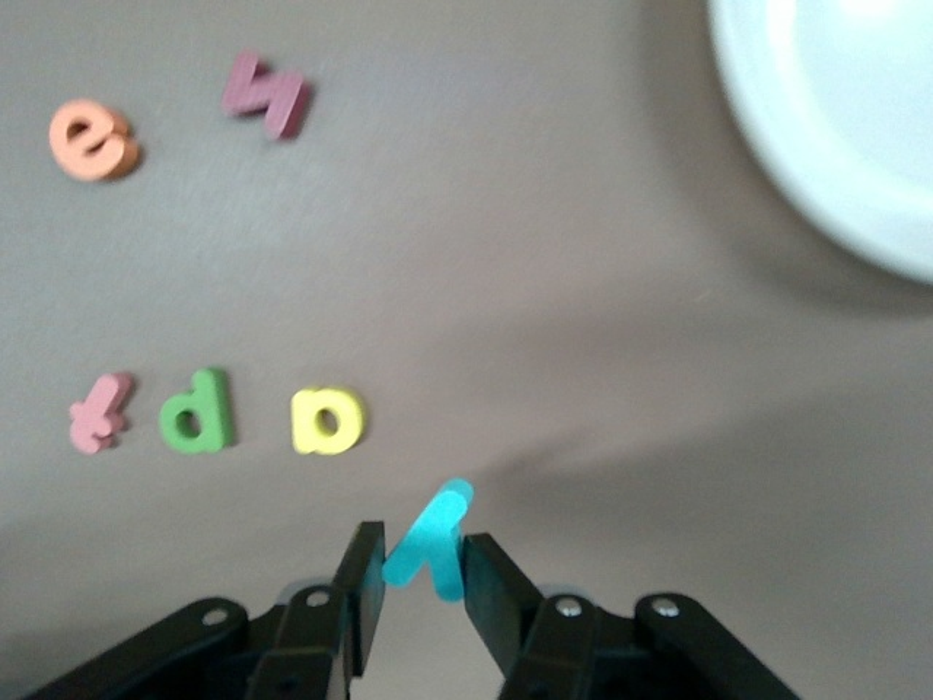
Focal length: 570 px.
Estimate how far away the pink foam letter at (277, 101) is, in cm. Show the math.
True size ≈ 2.7 cm
Endpoints: (229, 80), (304, 113)
Apparent size = √((304 - 229)² + (113 - 80)²) = 82 px
Distance from the camera = focal length × true size / apparent size = 570 × 2.7 / 82 = 18.8 cm
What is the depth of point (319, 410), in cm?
21.4
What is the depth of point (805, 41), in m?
0.18
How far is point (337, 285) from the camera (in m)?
0.21
